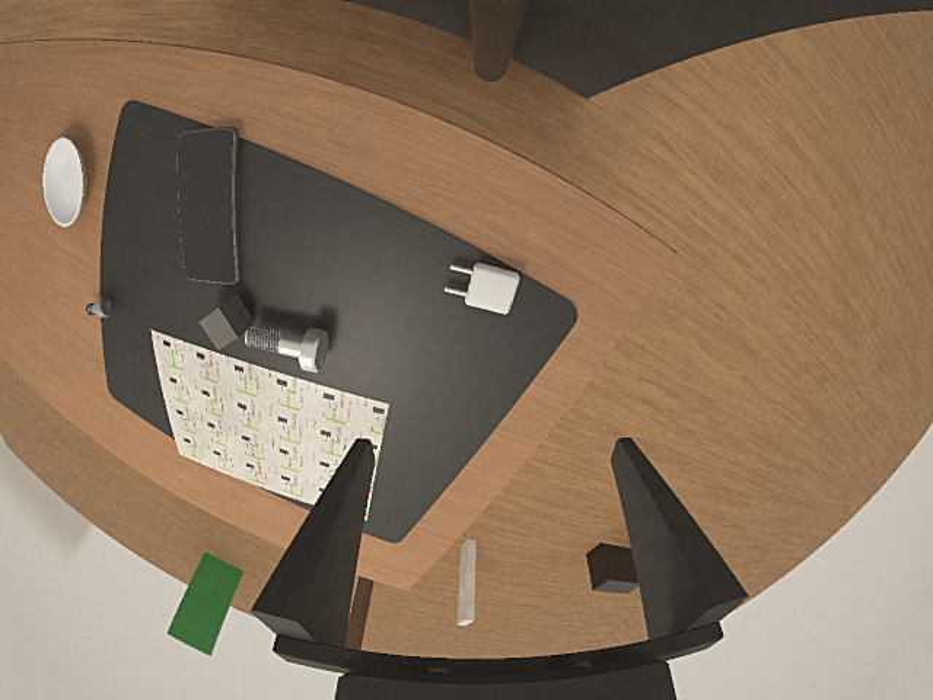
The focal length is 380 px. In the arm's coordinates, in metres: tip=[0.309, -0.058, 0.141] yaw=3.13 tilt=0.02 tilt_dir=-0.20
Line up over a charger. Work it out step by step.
Charger: pixel (487, 288)
Going straight down, the gripper lands at: (488, 297)
Gap right in the image ≈ -0.001 m
Gap up in the image ≈ 0.008 m
Image right, in the arm's axes = (cos(yaw), sin(yaw)) = (cos(3.13), sin(3.13)) = (-1.000, 0.012)
Image up, in the arm's axes = (-sin(yaw), cos(yaw)) = (-0.012, -1.000)
Move = gap right · image right + gap up · image up = -0.001 · (-1.000, 0.012) + 0.008 · (-0.012, -1.000) = (0.001, -0.008) m
Target = tip + move = (0.309, -0.058) + (0.001, -0.008) = (0.310, -0.066) m
Distance to move = √(0.001² + (-0.008)²) = 0.008 m
Lined up already (within 0.02 m)? 0.008 < 0.02, so yes
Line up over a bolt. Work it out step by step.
Bolt: pixel (292, 344)
Going straight down, the gripper lands at: (488, 297)
Gap right in the image ≈ -0.167 m
Gap up in the image ≈ -0.037 m
Image right, in the arm's axes = (cos(yaw), sin(yaw)) = (cos(3.13), sin(3.13)) = (-1.000, 0.012)
Image up, in the arm's axes = (-sin(yaw), cos(yaw)) = (-0.012, -1.000)
Move = gap right · image right + gap up · image up = -0.167 · (-1.000, 0.012) + (-0.037) · (-0.012, -1.000) = (0.167, 0.035) m
Target = tip + move = (0.309, -0.058) + (0.167, 0.035) = (0.476, -0.023) m
Distance to move = √(0.167² + 0.035²) = 0.171 m
Lined up already (within 0.02 m)? 0.171 ≥ 0.02, so no
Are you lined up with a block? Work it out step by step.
Block: pixel (228, 323)
Going straight down, the gripper lands at: (488, 297)
Gap right in the image ≈ -0.226 m
Gap up in the image ≈ -0.012 m
Image right, in the arm's axes = (cos(yaw), sin(yaw)) = (cos(3.13), sin(3.13)) = (-1.000, 0.012)
Image up, in the arm's axes = (-sin(yaw), cos(yaw)) = (-0.012, -1.000)
Move = gap right · image right + gap up · image up = -0.226 · (-1.000, 0.012) + (-0.012) · (-0.012, -1.000) = (0.226, 0.009) m
Target = tip + move = (0.309, -0.058) + (0.226, 0.009) = (0.535, -0.049) m
Distance to move = √(0.226² + 0.009²) = 0.226 m
Lined up (within 0.02 m)? 0.226 ≥ 0.02, so no
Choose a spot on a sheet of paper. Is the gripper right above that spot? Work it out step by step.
Sheet of paper: pixel (261, 420)
Going straight down, the gripper lands at: (488, 297)
Gap right in the image ≈ -0.251 m
Gap up in the image ≈ -0.150 m
Image right, in the arm's axes = (cos(yaw), sin(yaw)) = (cos(3.13), sin(3.13)) = (-1.000, 0.012)
Image up, in the arm's axes = (-sin(yaw), cos(yaw)) = (-0.012, -1.000)
Move = gap right · image right + gap up · image up = -0.251 · (-1.000, 0.012) + (-0.150) · (-0.012, -1.000) = (0.253, 0.147) m
Target = tip + move = (0.309, -0.058) + (0.253, 0.147) = (0.562, 0.089) m
Distance to move = √(0.253² + 0.147²) = 0.293 m
Lined up (within 0.02 m)? 0.293 ≥ 0.02, so no
